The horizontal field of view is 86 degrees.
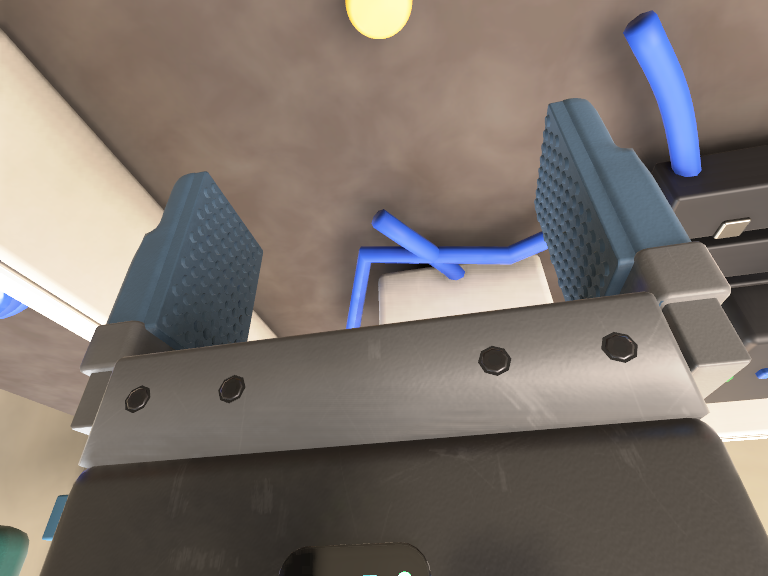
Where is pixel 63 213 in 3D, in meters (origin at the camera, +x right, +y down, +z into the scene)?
(-0.192, -0.045, 0.247)

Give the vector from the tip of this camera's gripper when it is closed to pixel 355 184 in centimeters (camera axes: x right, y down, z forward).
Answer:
(-2.2, -5.2, 20.1)

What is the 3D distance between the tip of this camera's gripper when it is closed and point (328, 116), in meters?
0.178

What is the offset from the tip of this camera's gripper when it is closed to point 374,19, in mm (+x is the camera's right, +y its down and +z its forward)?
(-4, -100, 72)

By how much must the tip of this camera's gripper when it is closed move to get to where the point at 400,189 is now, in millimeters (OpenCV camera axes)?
(14, -49, 207)

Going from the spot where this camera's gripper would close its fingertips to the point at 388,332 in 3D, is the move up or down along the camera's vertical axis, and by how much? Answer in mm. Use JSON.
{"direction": "down", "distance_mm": 38}

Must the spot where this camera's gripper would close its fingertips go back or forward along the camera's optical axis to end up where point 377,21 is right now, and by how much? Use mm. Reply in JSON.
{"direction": "forward", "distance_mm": 73}

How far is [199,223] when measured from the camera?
0.368 feet

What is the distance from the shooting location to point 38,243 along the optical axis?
22.9 centimetres

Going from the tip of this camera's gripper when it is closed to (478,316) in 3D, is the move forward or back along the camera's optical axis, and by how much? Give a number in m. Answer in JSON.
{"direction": "back", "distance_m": 0.060}

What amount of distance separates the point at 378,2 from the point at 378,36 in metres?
0.015

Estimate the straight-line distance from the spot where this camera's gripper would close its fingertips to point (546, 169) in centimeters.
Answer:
4.8

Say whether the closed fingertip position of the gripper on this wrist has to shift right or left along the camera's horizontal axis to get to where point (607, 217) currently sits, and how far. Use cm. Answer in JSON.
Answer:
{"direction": "right", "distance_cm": 4.5}

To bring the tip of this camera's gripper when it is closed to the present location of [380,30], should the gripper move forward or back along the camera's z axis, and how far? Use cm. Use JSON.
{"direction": "forward", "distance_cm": 7.6}

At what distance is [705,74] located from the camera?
26.3cm

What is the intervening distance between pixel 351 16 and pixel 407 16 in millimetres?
27

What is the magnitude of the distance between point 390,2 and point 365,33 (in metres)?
0.018

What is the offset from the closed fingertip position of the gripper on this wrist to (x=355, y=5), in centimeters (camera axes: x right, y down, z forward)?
(-1.2, -10.3, 6.7)

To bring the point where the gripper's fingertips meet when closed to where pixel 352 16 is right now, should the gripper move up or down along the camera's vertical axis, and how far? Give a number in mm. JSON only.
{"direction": "up", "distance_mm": 100}

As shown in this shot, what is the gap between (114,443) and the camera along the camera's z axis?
0.224 feet
